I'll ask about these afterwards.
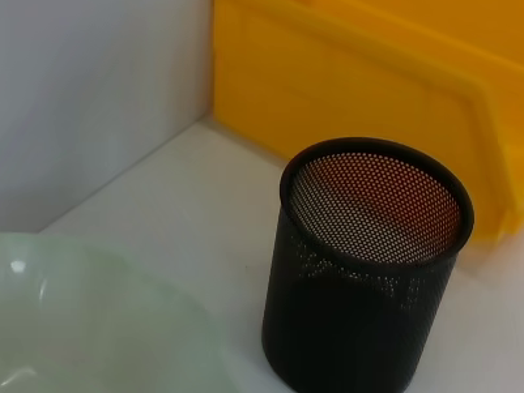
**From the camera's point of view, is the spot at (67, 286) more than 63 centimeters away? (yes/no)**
no

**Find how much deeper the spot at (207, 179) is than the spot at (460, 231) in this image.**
The front-to-back separation from the spot at (460, 231) back to the spot at (207, 179) is 16.3 centimeters.

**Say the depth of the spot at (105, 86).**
Relative to the camera, the spot at (105, 86) sits at a depth of 44.4 centimeters.

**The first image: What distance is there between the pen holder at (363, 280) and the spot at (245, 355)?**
The distance from the pen holder at (363, 280) to the spot at (245, 355) is 10.3 centimeters.

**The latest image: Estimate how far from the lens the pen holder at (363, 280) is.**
The image puts the pen holder at (363, 280) at a depth of 33.0 centimeters.

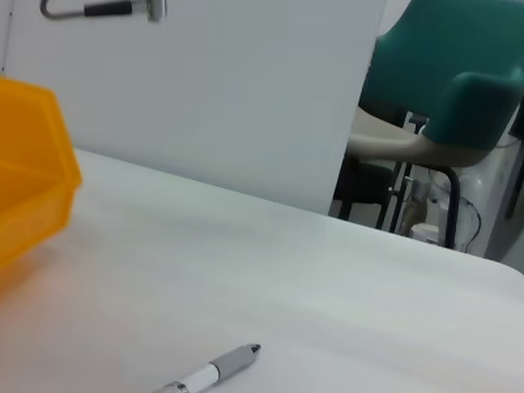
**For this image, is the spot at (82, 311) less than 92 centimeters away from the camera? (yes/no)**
yes

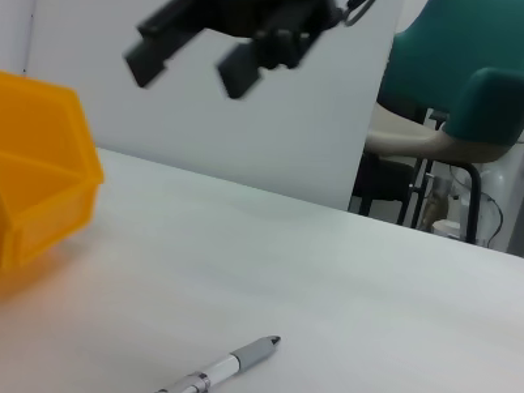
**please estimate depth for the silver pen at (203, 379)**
The range from the camera to the silver pen at (203, 379) is 45.3 centimeters.

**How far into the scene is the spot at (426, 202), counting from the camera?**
Along the camera's viewing axis, the spot at (426, 202) is 268.3 centimeters out.

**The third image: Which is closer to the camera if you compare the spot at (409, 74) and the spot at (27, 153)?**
Between the spot at (409, 74) and the spot at (27, 153), the one more in the foreground is the spot at (27, 153).

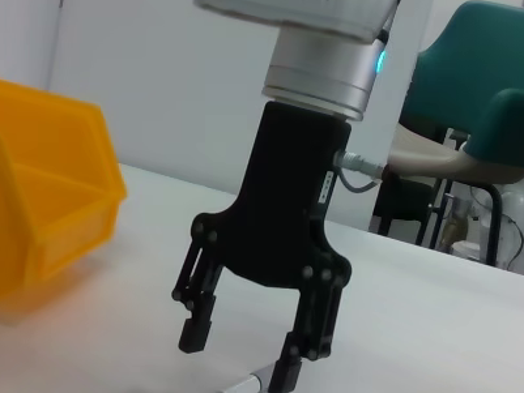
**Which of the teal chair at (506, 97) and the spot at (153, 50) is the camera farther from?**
Given the teal chair at (506, 97) and the spot at (153, 50), the farther one from the lens is the teal chair at (506, 97).

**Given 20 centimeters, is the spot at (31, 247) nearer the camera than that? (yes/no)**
no

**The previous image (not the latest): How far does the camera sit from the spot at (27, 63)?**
The spot at (27, 63) is at a depth of 91.7 centimeters.

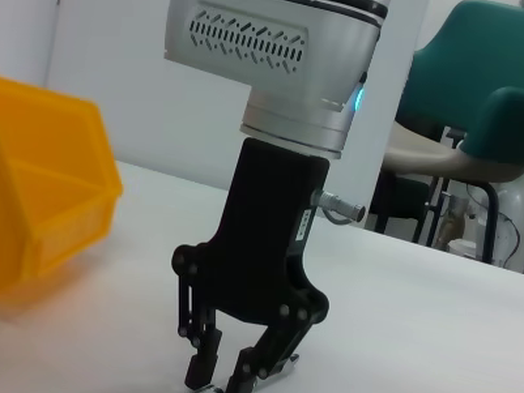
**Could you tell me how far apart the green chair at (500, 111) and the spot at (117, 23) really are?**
Measured in 3D, the distance from the green chair at (500, 111) to the spot at (117, 23) is 74.0 centimeters.

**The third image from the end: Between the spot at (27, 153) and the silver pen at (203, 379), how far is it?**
Measured point to point, the silver pen at (203, 379) and the spot at (27, 153) are 24.2 centimeters apart.

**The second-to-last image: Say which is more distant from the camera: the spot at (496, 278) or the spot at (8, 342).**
Out of the spot at (496, 278) and the spot at (8, 342), the one further from the camera is the spot at (496, 278).

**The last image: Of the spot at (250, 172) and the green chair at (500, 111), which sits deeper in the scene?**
Between the spot at (250, 172) and the green chair at (500, 111), the object deeper in the scene is the green chair at (500, 111).

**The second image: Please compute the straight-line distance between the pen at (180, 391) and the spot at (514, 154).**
Taking depth into account, the pen at (180, 391) and the spot at (514, 154) are 182.1 centimeters apart.

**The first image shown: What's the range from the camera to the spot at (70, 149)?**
The distance from the camera to the spot at (70, 149) is 44.4 centimeters.

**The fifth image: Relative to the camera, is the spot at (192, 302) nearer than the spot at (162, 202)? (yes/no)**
yes

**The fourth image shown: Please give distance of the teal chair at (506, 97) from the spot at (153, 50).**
The 3D distance between the teal chair at (506, 97) and the spot at (153, 50) comes to 70.0 centimeters.

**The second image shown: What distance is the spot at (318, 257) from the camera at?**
The spot at (318, 257) sits 72.7 centimeters from the camera.

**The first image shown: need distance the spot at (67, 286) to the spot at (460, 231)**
Straight-line distance, the spot at (67, 286) to the spot at (460, 231): 18.0 centimeters.

